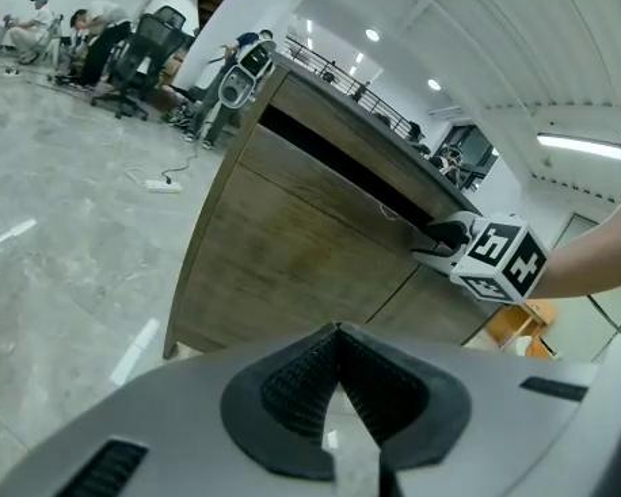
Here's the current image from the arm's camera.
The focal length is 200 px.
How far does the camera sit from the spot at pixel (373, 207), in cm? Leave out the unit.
30.6
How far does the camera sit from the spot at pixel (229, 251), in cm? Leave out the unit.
33.9
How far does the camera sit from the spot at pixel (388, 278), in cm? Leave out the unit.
37.3
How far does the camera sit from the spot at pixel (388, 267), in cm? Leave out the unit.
36.1
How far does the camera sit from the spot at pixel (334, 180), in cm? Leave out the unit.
28.5
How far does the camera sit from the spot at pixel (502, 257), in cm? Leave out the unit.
15.3
